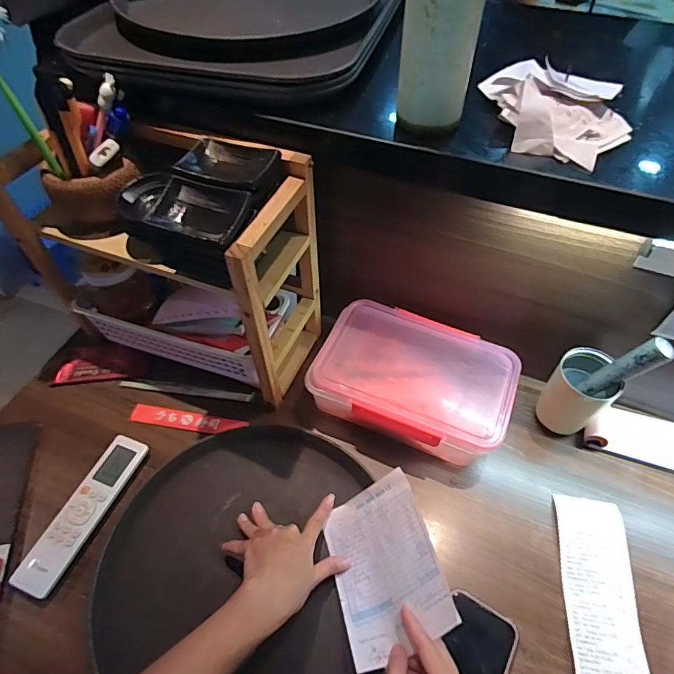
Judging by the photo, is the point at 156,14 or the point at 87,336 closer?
the point at 156,14

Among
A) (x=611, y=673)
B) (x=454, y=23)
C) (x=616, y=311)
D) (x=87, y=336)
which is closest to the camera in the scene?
(x=454, y=23)

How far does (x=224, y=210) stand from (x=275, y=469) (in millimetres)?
333

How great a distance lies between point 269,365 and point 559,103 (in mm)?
427

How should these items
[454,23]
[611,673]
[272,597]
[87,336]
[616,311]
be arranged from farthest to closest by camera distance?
[87,336]
[616,311]
[611,673]
[272,597]
[454,23]

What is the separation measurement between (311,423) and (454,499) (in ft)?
0.715

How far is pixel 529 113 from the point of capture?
419mm

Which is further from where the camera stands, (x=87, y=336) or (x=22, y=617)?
(x=87, y=336)

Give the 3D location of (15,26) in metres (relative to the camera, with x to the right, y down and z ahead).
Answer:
(-0.473, -0.457, 0.672)

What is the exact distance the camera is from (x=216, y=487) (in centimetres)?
56.9

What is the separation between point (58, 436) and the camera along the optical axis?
2.075 feet

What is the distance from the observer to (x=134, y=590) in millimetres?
497

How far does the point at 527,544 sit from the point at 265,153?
552 millimetres

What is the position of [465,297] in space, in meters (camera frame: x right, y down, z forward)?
(0.198, -0.060, 0.684)

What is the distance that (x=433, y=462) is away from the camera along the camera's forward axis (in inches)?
23.82

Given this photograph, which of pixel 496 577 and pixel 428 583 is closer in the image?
pixel 428 583

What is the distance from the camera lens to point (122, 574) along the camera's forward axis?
503mm

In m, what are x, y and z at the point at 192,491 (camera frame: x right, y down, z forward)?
(-0.180, 0.193, 0.561)

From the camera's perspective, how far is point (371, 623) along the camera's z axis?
0.468m

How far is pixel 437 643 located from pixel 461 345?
348 mm

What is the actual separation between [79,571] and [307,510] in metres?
0.274

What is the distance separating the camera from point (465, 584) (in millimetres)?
508

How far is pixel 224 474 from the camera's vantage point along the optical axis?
57.9cm
